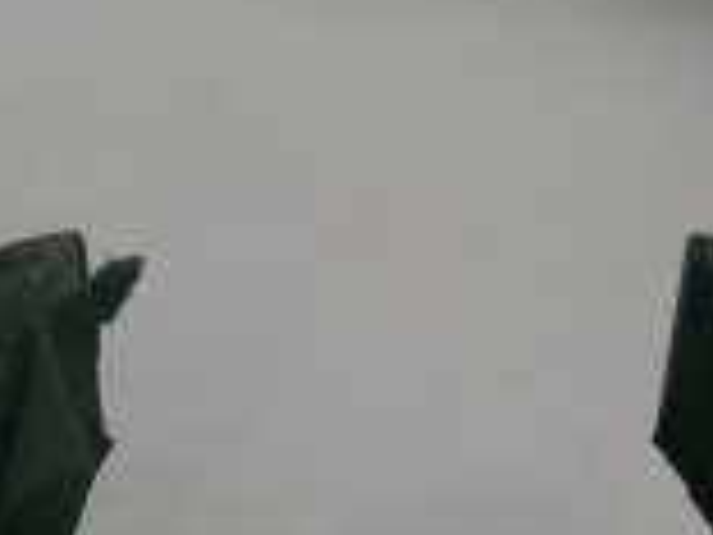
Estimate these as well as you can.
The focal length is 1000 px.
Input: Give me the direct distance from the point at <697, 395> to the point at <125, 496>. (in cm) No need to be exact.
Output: About 10 cm.
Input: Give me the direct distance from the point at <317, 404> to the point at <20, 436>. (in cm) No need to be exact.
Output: About 11 cm.
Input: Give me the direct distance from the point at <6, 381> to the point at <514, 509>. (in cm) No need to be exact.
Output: About 12 cm.
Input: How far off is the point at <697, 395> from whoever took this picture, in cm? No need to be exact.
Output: About 10 cm.
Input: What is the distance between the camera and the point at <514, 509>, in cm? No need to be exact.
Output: About 18 cm.
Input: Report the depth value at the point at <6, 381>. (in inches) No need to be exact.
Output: About 3 in.
